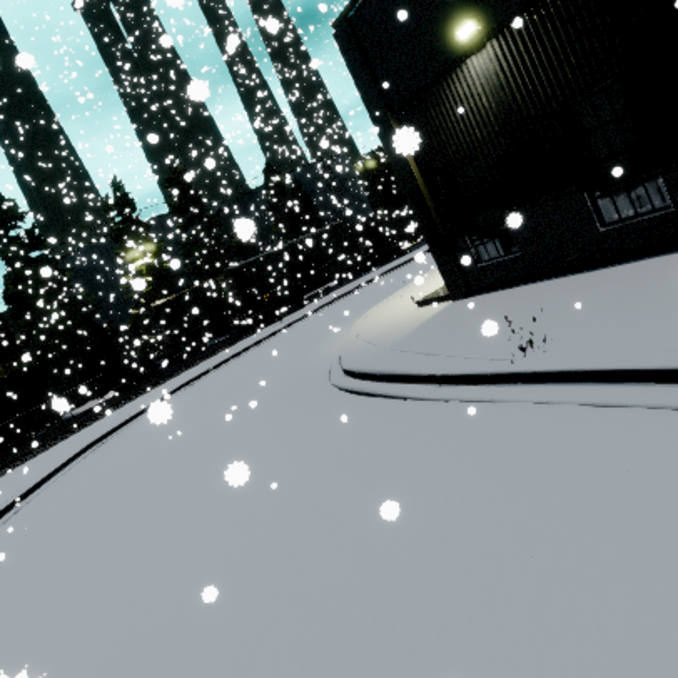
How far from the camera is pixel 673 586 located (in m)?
3.38

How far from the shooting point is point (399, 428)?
8.10 m

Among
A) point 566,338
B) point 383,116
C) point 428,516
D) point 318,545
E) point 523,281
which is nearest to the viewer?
point 428,516

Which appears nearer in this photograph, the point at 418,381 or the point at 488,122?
the point at 418,381

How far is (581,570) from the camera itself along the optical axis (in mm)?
3854

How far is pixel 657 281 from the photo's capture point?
8.20 metres

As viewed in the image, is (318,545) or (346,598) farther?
(318,545)

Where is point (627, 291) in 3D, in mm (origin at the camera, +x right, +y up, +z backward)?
(4623, 784, -8439)

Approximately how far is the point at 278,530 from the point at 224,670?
212 centimetres

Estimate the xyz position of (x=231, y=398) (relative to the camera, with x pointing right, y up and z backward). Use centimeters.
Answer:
(-352, -188, -1779)

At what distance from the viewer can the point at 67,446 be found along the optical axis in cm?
2357

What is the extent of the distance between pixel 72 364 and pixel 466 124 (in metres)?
31.5

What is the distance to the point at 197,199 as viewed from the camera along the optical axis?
48.7 metres

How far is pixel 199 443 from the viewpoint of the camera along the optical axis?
530 inches

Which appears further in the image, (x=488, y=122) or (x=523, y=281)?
(x=523, y=281)

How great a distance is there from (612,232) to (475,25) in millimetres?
4903

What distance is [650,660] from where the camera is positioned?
302cm

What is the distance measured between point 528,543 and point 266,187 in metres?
56.0

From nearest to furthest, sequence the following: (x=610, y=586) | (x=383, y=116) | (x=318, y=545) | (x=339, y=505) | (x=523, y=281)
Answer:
(x=610, y=586), (x=318, y=545), (x=339, y=505), (x=523, y=281), (x=383, y=116)

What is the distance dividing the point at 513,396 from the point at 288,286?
3469 cm

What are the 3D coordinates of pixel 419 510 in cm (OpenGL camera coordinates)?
(84, -175, -565)

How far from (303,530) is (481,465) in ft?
7.28

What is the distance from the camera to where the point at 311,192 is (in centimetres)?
6123
